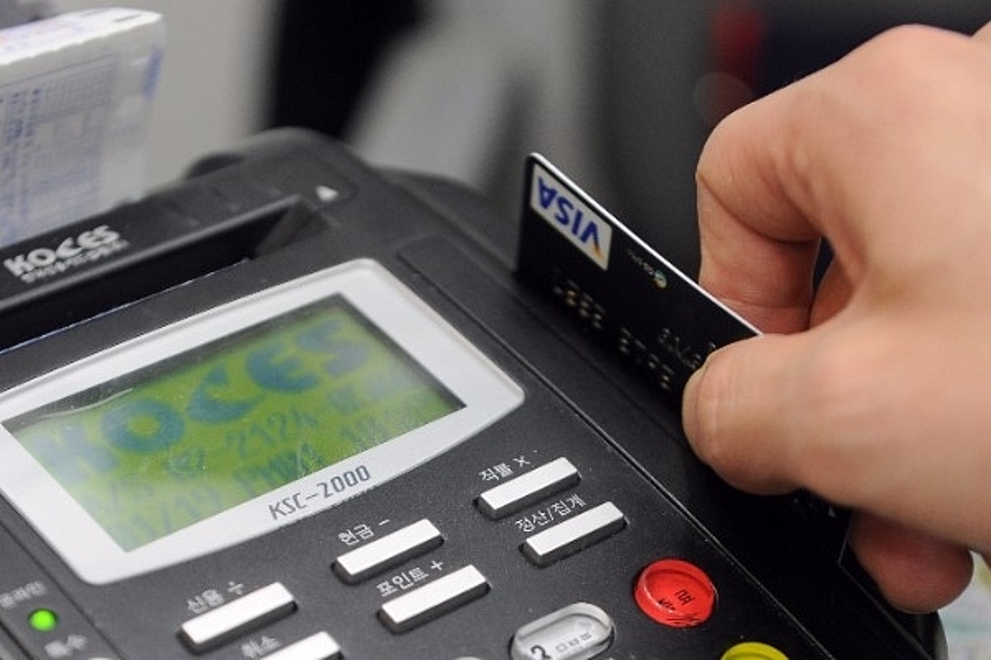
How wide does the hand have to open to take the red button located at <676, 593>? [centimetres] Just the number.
1.2
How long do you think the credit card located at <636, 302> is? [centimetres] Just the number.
7.8
